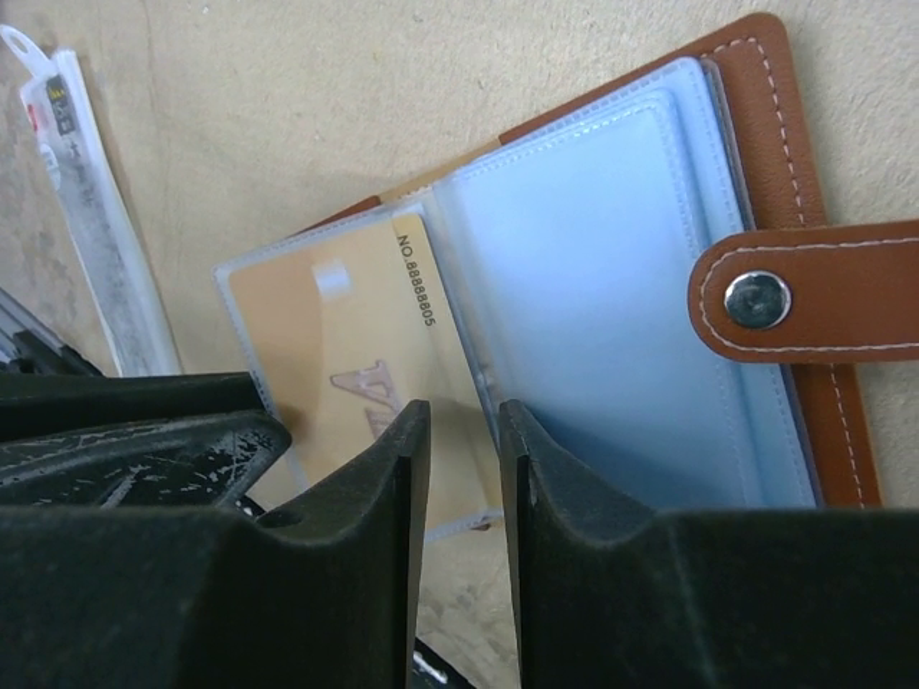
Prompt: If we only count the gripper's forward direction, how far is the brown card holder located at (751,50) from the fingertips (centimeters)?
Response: About 1.7 centimeters.

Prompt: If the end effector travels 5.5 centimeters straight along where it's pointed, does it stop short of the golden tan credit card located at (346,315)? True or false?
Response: false

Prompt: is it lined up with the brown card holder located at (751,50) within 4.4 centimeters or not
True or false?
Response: false

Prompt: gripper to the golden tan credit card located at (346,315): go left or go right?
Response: For the golden tan credit card located at (346,315), it's left.

